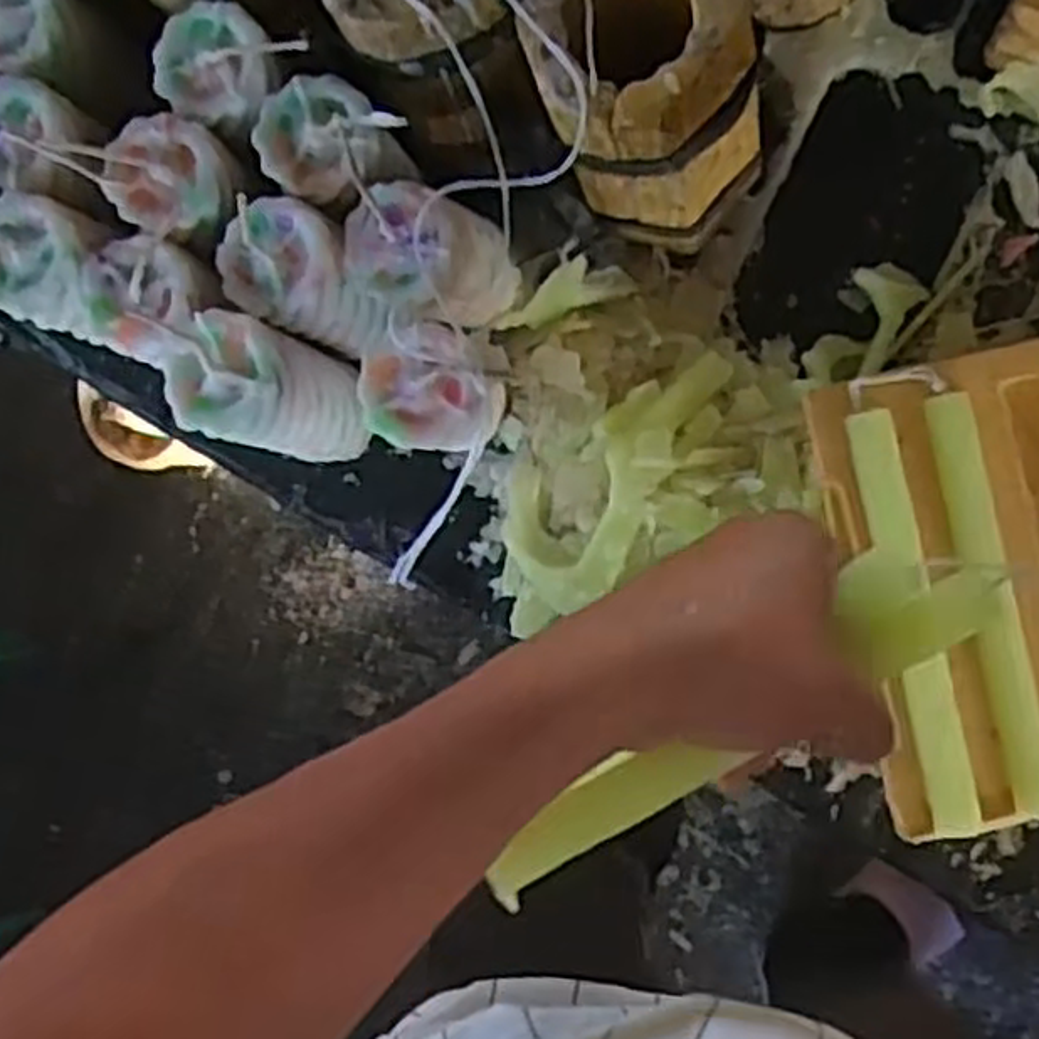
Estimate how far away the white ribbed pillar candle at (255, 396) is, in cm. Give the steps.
Opposite edges: (163, 366), (364, 415)
Physical span: about 10.0 cm
Span in pixels = sqrt((364 - 163)^2 + (415 - 366)^2) = 207 px
Focal length: about 1140 px
Depth = focal length * physical span / span in pixels = 1140 * 10.0 / 207 = 55.1 cm
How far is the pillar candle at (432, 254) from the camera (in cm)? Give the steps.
Opposite edges: (348, 215), (515, 301)
Physical span: about 8.7 cm
Span in pixels = sqrt((515 - 348)^2 + (301 - 215)^2) = 188 px
Depth = focal length * physical span / span in pixels = 1140 * 8.7 / 188 = 52.8 cm
